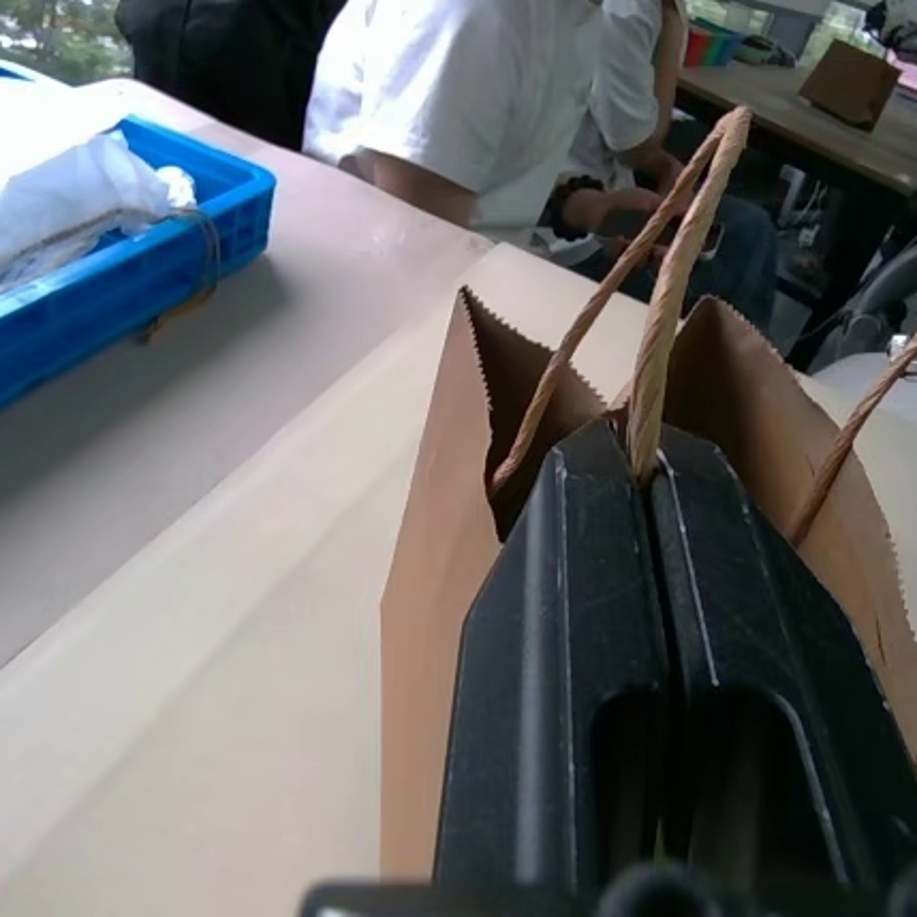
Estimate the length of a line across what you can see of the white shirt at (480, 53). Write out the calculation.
Actual size ≈ 27.8 cm
Opposite edges: (339, 15), (591, 84)
Size in the image = √((591 - 339)² + (84 - 15)²) = 261 px
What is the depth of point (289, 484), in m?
0.412
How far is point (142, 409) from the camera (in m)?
0.421
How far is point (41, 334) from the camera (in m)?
0.389
